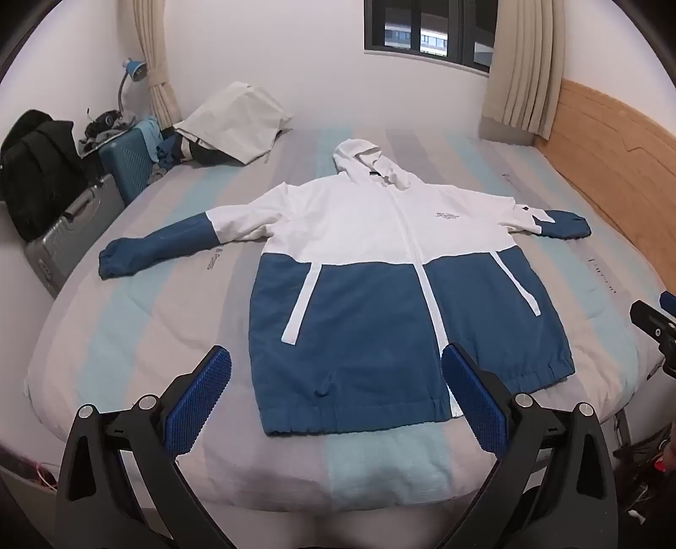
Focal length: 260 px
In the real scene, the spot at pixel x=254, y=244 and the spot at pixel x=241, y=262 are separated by 5.6 cm, point to point.
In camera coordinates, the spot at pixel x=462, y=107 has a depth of 97.4 cm.
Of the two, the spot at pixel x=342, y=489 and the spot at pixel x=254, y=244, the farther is the spot at pixel x=254, y=244.
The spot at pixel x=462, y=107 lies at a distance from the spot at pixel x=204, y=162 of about 121.1 cm.
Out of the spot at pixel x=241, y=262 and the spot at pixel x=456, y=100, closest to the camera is the spot at pixel x=241, y=262.
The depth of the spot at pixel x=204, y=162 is 84.4 cm.
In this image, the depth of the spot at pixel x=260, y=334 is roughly 32.0 cm.
